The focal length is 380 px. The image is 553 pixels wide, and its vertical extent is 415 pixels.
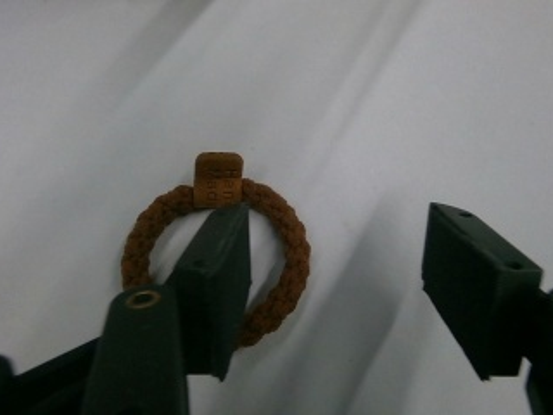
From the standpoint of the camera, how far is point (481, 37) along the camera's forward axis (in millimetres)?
154

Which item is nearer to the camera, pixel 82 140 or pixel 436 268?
pixel 436 268

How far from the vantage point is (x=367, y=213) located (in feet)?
0.419

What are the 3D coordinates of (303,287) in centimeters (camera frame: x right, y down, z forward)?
(0.8, 2.4, 11.3)

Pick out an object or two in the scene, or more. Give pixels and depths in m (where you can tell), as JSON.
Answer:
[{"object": "brown braided ring", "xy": [289, 260]}, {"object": "square brown tag", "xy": [218, 178], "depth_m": 0.118}]

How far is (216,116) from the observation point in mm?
137

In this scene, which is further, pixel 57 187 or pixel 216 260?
pixel 57 187

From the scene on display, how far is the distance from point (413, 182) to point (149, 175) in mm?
92

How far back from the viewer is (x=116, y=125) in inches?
5.27

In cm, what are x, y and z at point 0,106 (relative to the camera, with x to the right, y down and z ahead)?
(-9.3, -3.4, 13.4)

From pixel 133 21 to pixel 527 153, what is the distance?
16.0cm

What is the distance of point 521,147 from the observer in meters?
0.138

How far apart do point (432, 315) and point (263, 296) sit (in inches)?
2.17

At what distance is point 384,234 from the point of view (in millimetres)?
126

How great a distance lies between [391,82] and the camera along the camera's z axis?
145 millimetres

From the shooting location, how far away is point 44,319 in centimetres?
11.4

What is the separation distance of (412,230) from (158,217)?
8.4cm

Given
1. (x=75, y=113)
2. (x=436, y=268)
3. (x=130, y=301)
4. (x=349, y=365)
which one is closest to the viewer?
(x=130, y=301)
